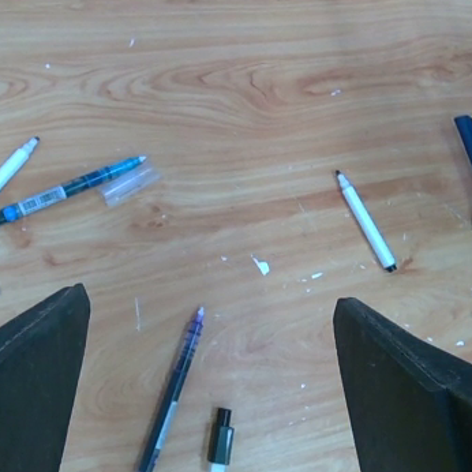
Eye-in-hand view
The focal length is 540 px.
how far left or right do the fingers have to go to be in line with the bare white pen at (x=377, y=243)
120 millimetres to the right

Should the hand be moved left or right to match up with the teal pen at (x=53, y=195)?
left

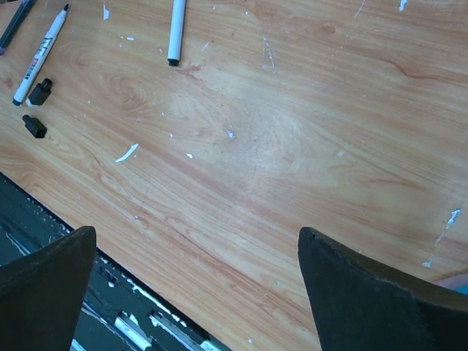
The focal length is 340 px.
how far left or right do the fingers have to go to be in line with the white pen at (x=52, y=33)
149 millimetres to the left

